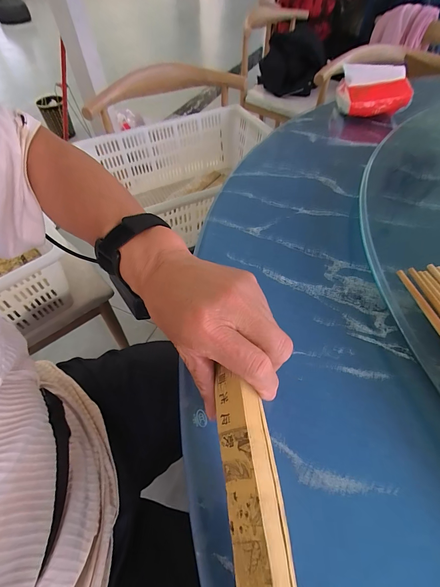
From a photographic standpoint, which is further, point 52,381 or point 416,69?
point 416,69

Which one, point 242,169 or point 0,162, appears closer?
point 0,162

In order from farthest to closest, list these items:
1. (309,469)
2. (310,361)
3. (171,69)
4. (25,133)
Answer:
(171,69)
(25,133)
(310,361)
(309,469)

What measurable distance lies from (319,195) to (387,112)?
0.278 metres

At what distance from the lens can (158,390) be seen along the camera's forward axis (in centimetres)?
46.5

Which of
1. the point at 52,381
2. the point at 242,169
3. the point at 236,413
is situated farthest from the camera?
the point at 242,169

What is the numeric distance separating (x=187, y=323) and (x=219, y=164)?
41.59 inches

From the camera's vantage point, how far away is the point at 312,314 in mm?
309

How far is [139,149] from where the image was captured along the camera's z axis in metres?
0.949

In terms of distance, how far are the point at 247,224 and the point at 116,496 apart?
37.7 cm

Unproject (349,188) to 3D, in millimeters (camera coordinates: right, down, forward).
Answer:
(192, -156, 442)

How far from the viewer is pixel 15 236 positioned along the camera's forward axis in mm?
333

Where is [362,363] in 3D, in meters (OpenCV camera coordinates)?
(0.132, 0.065, 0.275)

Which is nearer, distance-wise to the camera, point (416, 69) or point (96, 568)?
point (96, 568)

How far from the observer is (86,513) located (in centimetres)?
31.6

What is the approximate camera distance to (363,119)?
0.570 m

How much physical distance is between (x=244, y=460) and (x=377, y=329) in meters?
0.192

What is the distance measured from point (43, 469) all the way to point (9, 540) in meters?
0.057

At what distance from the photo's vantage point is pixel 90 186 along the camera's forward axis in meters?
0.300

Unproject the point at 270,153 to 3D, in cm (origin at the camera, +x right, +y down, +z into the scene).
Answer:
(8.4, -23.4, 49.7)

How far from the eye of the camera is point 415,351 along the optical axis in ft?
0.917

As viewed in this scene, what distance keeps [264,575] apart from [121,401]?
13.42 inches

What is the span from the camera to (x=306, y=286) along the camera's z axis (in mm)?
331
